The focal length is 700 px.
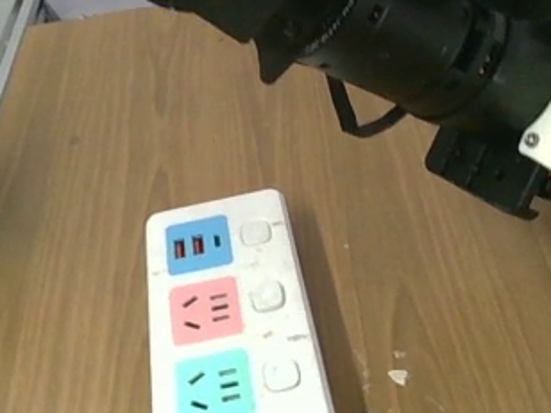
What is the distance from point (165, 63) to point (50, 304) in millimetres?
225

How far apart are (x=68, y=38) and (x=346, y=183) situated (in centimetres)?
30.0

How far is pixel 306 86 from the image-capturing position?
0.497 m

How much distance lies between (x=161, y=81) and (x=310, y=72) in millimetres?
113

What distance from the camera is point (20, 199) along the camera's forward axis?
0.460 m

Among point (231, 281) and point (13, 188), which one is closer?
point (231, 281)

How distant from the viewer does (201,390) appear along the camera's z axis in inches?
12.46

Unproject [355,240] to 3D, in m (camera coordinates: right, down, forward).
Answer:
(0.045, 0.019, 0.400)

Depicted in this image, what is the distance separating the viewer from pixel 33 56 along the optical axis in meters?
0.575

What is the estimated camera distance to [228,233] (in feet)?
1.229

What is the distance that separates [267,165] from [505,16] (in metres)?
0.219

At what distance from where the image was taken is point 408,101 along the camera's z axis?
0.866 ft

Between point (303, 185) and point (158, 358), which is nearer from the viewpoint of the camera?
point (158, 358)

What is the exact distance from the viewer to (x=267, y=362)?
12.65 inches

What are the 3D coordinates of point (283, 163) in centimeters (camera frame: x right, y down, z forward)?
(0.5, -2.8, 44.9)

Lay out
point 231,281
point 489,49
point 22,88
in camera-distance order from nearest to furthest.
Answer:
point 489,49
point 231,281
point 22,88

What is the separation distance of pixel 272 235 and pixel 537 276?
0.456 feet

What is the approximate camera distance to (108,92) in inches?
20.74

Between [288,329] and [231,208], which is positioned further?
[231,208]

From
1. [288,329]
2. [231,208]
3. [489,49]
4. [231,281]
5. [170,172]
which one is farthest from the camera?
[170,172]

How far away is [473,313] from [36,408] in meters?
0.225

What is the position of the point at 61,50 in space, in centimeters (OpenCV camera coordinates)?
(-17.9, -13.1, 57.5)

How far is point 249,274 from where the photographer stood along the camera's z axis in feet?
1.164
